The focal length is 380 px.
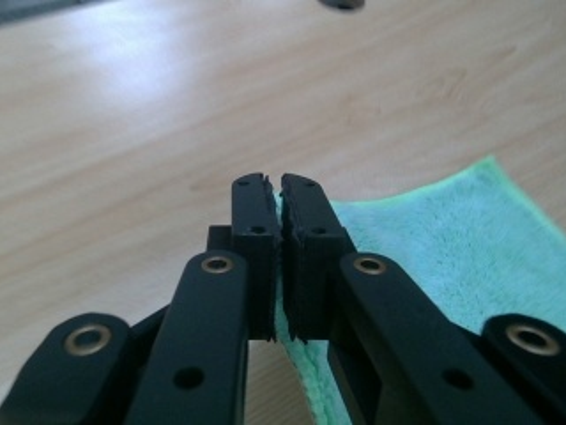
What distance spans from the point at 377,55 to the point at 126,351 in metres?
0.326

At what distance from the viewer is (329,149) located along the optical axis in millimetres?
265

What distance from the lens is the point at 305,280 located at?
8.3cm

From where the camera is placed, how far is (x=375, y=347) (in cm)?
6.2

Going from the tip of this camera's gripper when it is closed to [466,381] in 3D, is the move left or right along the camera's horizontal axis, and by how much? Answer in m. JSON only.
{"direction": "right", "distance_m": 0.025}

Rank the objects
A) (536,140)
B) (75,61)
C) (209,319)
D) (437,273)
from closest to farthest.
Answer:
(209,319)
(437,273)
(75,61)
(536,140)

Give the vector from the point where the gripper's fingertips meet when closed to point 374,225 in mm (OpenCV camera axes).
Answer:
(55, 2, 125)

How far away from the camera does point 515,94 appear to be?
0.328m

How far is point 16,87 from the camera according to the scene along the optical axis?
0.819 ft

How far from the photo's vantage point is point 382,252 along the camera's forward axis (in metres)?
0.229

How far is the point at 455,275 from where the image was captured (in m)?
0.228

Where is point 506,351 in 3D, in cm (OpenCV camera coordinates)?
(3.3, 2.1, 6.1)

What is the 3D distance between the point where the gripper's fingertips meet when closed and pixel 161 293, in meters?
0.109

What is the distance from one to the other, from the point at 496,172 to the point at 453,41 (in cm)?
14.7

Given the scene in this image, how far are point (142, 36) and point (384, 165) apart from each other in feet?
0.703

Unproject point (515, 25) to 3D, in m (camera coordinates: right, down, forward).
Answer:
(0.219, -0.178, 0.384)

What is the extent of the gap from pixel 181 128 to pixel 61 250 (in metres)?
0.109

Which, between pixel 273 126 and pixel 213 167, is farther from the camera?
pixel 273 126

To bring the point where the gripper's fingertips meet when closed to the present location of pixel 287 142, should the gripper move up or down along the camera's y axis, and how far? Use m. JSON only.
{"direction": "up", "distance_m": 0.054}

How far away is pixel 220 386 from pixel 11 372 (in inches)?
6.70

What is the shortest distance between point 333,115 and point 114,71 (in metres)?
0.165

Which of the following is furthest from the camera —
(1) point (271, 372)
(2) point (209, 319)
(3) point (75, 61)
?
(3) point (75, 61)

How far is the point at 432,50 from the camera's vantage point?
0.344 meters

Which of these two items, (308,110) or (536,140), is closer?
(308,110)

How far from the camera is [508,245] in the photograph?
0.246 m

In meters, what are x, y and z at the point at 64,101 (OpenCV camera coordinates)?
(-0.151, -0.077, 0.250)
